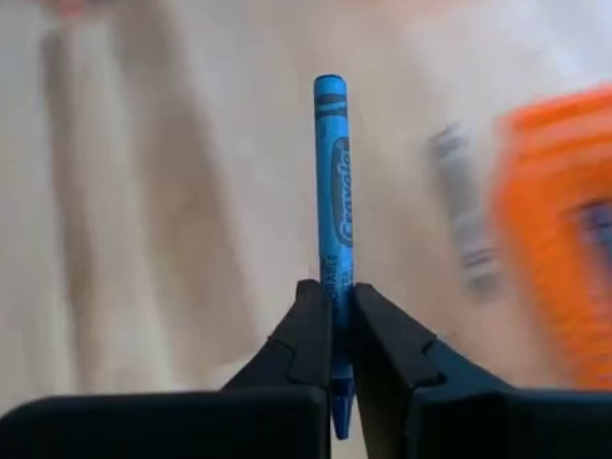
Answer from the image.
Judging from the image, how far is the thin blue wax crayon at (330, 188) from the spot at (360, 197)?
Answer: approx. 13.1cm
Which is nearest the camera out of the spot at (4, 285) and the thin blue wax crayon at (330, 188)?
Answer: the thin blue wax crayon at (330, 188)
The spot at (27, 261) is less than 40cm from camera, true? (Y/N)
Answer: Y
